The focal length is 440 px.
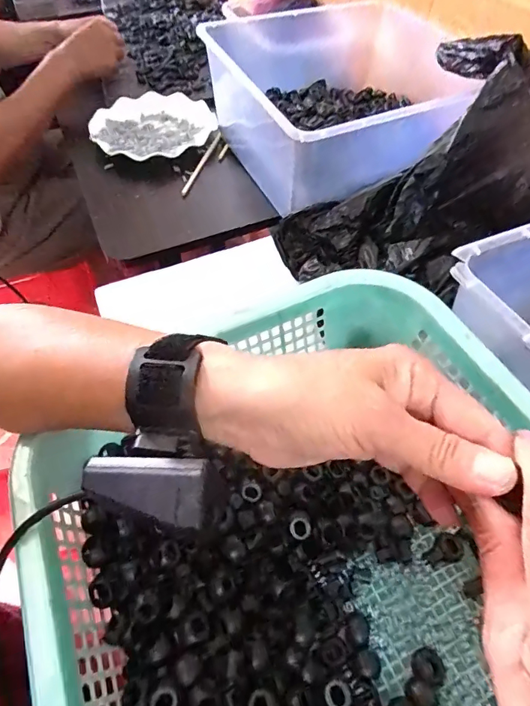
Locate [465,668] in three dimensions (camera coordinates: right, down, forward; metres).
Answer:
(0.117, 0.185, 0.291)

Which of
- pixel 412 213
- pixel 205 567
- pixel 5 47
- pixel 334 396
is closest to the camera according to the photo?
pixel 334 396

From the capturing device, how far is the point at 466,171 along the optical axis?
447mm

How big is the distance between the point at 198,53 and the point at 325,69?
248 millimetres

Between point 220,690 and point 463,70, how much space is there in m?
0.608

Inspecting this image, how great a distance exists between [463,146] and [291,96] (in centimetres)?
31.3

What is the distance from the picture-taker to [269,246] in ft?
1.708

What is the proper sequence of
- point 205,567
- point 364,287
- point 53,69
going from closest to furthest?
1. point 205,567
2. point 364,287
3. point 53,69

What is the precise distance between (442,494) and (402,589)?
12.0 centimetres

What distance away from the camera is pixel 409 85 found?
62.2 cm

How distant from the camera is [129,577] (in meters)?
0.274

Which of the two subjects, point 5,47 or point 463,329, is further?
point 5,47

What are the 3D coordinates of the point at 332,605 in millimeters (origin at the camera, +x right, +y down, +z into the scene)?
(41, 155, 296)

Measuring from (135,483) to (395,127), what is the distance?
16.94 inches

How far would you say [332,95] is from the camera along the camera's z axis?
25.32 inches

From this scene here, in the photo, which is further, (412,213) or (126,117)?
(126,117)

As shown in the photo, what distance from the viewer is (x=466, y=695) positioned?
0.930 feet

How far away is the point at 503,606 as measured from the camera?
174 mm

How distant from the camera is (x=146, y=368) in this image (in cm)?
22.0

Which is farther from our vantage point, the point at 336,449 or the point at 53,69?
the point at 53,69

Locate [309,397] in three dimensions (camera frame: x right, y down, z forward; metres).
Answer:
(0.018, 0.018, 0.192)

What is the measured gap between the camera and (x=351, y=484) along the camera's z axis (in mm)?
325

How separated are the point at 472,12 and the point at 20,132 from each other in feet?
2.106
